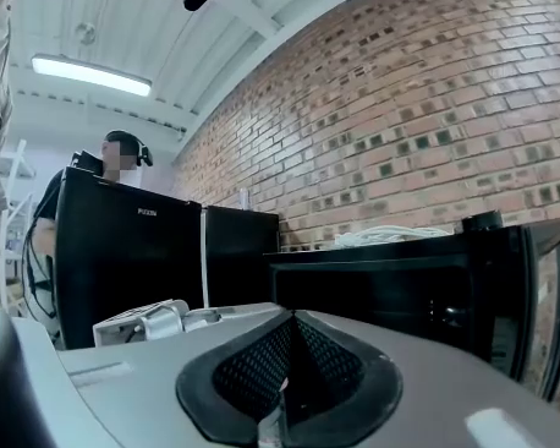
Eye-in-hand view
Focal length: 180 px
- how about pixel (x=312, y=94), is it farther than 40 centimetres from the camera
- Yes.
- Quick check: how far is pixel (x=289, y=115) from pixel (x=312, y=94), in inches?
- 6.3 inches.
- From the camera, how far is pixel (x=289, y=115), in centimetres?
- 88.4 centimetres.
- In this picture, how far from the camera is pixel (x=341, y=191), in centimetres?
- 66.5 centimetres.
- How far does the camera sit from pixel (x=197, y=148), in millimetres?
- 1812 millimetres.
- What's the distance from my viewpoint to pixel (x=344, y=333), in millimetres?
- 78 millimetres.
